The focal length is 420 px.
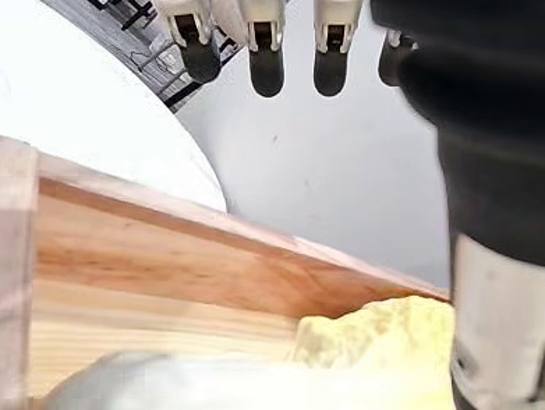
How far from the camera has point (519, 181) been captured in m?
0.056

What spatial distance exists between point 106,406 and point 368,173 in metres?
0.724

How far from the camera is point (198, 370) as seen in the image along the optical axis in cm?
14.4

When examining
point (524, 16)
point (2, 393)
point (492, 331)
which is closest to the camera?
point (524, 16)

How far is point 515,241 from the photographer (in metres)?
0.061

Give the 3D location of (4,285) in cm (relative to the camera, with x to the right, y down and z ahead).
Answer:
(-7.8, 2.3, 13.3)

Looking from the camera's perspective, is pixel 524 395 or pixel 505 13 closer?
pixel 505 13

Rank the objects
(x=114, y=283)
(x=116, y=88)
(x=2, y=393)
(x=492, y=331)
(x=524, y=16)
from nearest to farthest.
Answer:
(x=524, y=16)
(x=492, y=331)
(x=2, y=393)
(x=114, y=283)
(x=116, y=88)

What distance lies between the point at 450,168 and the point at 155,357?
119 millimetres

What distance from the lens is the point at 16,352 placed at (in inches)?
5.19

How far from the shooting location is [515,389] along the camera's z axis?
77 millimetres

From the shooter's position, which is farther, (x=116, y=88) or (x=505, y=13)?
(x=116, y=88)

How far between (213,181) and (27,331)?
83.4 centimetres

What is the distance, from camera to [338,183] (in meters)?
0.848

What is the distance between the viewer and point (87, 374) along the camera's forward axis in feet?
0.492

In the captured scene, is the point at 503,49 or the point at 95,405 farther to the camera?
the point at 95,405

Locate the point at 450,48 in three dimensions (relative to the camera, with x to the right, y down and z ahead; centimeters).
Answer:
(2.5, -2.2, 5.6)

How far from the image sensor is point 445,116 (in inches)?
2.36

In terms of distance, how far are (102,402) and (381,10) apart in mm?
139

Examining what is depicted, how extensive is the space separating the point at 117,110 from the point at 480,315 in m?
0.814

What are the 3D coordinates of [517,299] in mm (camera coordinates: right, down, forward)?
(40, 15, 65)

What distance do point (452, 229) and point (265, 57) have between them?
0.461ft

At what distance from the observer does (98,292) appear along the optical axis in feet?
0.639
